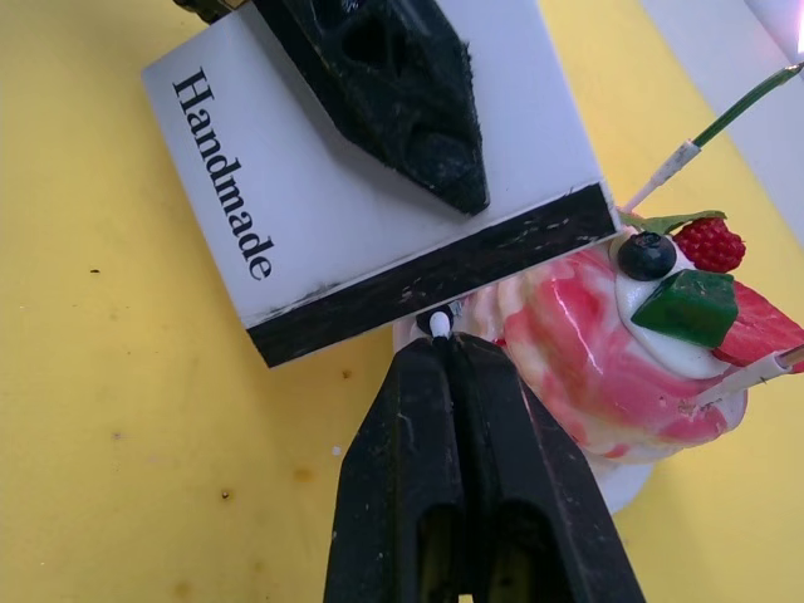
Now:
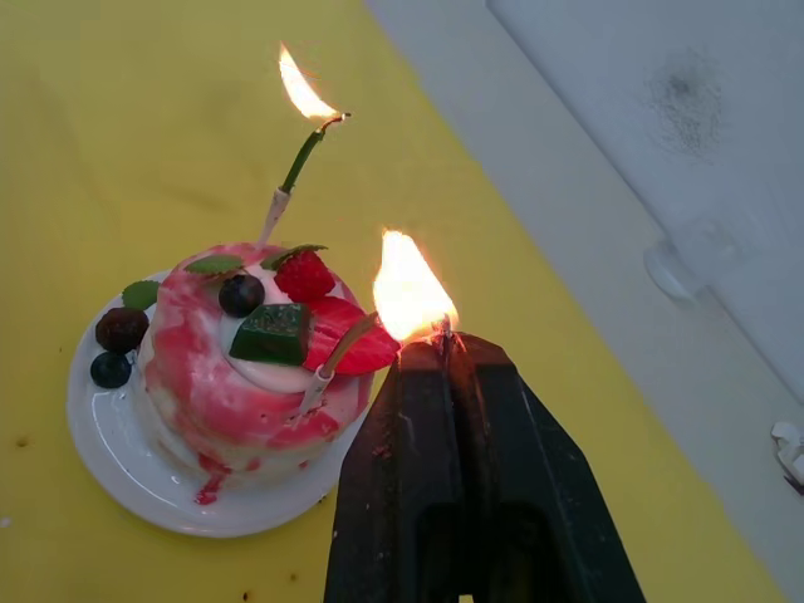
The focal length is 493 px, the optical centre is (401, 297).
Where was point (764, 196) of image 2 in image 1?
out of view
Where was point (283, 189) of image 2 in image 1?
[695, 142]
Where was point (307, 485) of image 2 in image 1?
[620, 487]
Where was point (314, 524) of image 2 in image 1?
hidden
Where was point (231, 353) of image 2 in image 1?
[634, 319]
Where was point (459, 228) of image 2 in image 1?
hidden
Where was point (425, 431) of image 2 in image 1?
on the gripper
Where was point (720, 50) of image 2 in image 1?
out of view
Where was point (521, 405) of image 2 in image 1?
on the gripper
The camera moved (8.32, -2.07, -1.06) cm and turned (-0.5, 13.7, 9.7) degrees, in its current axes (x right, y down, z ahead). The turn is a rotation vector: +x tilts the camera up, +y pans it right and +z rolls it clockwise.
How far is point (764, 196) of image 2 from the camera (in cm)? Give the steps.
In image 1: out of view, so can't triangulate
Depth ≈ 51.6 cm
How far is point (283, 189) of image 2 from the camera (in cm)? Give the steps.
In image 1: (695, 142)
Lens distortion: small
With the camera's turn undone = (695, 142) rotated by (0.5, -13.7, -9.7) degrees = (527, 119)
Parallax in x = 527 − 283 = 244 px
Pixels from centre = 527 − 401 = 126 px
Depth = (focal length × move right − pixels from centre × move ahead) ÷ parallax = (493 × 8.32 − 126 × (-1.06)) ÷ 244 = (4101.76 − (-133.56)) ÷ 244 = 4235.32 ÷ 244 = 17.4 cm
